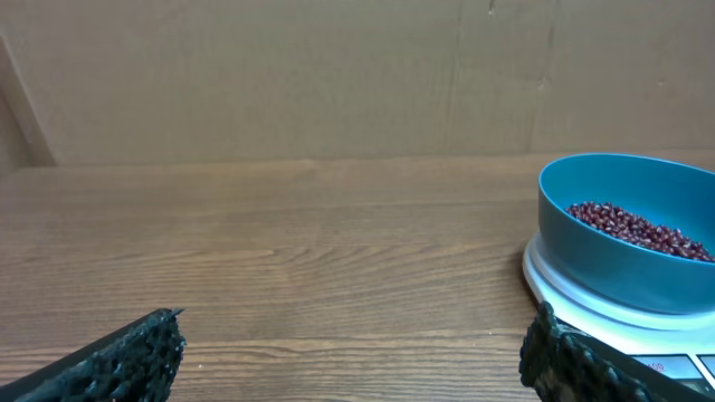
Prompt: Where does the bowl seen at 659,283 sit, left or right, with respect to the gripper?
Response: Right.

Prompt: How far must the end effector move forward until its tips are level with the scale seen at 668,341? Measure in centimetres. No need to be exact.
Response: Approximately 12cm.

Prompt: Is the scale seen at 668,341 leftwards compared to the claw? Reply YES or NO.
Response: NO.

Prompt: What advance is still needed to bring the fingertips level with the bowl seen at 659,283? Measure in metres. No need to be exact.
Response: Approximately 0.12m.

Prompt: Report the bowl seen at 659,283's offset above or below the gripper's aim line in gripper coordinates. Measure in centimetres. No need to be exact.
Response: Down: 8cm.

